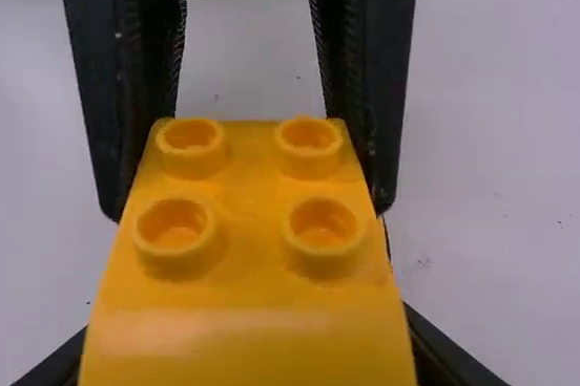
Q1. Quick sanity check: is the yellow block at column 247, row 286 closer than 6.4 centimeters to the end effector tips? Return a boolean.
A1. true

